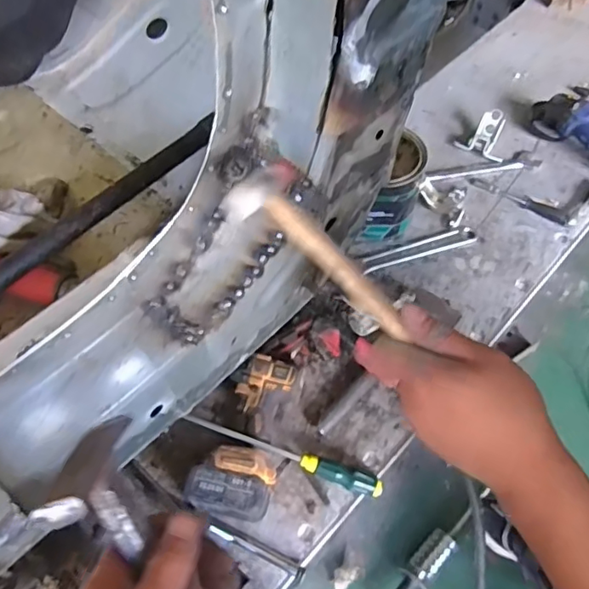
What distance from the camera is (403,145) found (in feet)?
3.621

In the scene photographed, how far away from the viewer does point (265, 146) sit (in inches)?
18.49

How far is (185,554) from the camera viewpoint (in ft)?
1.028

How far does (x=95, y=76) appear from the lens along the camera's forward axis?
0.801 meters

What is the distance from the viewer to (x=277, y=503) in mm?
848

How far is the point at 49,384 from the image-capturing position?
46.2 centimetres

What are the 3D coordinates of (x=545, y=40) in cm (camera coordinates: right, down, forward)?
(66.3, -67.2, 148.2)

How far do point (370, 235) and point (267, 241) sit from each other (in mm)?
634

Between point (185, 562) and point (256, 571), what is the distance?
21.47 inches

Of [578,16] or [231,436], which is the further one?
[578,16]

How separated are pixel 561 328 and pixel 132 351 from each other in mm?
1517

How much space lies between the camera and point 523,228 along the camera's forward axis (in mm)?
1126

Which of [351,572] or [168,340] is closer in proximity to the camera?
[168,340]

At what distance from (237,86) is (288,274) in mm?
181

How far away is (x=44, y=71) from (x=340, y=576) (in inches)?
46.02

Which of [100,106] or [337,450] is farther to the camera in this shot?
[337,450]

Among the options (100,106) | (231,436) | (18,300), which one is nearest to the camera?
(18,300)

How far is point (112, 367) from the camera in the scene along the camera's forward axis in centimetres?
47.4

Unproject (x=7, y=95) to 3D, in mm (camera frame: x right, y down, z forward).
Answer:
(-405, -280, 789)

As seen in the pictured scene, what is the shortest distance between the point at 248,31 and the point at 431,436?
312 millimetres

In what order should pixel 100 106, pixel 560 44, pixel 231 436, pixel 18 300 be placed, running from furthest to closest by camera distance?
pixel 560 44 → pixel 231 436 → pixel 100 106 → pixel 18 300

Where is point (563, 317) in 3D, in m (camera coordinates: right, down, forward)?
(0.805, 0.068, 1.678)

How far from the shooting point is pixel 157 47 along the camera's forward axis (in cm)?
78.2
